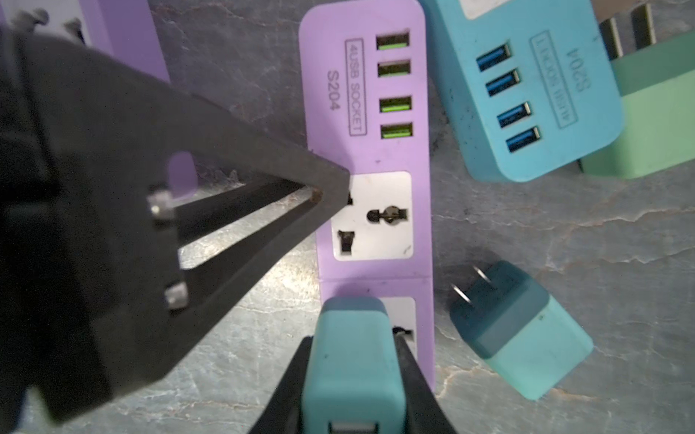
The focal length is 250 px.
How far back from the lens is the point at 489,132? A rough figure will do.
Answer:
9 cm
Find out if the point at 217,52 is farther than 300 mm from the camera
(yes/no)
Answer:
no
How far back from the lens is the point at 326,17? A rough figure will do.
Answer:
9 cm
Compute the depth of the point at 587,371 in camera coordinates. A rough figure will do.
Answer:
14 cm
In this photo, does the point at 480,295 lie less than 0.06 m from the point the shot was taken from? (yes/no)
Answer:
no
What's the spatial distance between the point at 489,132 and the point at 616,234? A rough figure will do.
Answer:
10 cm
